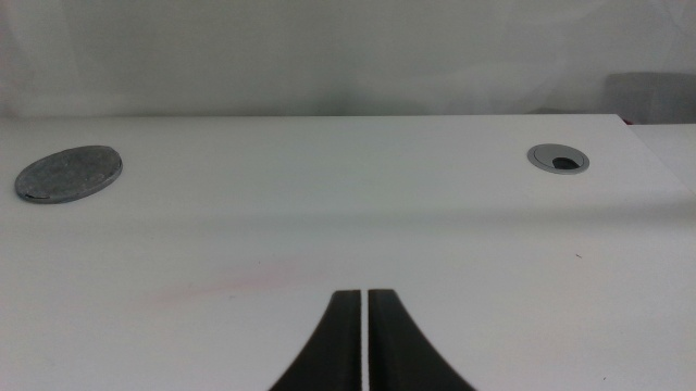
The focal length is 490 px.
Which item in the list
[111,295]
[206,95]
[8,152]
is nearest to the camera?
[111,295]

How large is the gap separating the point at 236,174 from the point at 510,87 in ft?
1.15

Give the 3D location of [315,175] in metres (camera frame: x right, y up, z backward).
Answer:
(-0.031, 0.018, -0.475)

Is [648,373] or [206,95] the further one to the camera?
[206,95]

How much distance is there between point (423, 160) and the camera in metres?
0.50

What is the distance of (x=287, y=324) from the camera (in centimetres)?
32.5

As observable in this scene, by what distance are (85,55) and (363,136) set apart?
321 millimetres

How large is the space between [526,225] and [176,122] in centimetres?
39.7

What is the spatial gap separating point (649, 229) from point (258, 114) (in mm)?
426

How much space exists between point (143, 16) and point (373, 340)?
533 mm

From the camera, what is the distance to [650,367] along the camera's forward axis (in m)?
0.29

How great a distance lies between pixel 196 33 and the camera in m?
0.54

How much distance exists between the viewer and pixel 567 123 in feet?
1.86

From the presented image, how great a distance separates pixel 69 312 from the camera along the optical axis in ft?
1.09

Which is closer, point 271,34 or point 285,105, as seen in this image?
point 271,34

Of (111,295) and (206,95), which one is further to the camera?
(206,95)

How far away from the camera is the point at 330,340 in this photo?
89 mm

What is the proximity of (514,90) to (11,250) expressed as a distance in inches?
21.42

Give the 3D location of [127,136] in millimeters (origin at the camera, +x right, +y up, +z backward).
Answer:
(-240, 63, -538)

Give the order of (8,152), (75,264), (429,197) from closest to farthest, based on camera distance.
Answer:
(75,264) → (429,197) → (8,152)

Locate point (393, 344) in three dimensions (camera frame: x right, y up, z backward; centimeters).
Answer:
(0.8, -2.7, -8.8)

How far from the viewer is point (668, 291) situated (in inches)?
13.61

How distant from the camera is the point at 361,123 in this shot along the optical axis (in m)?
0.57
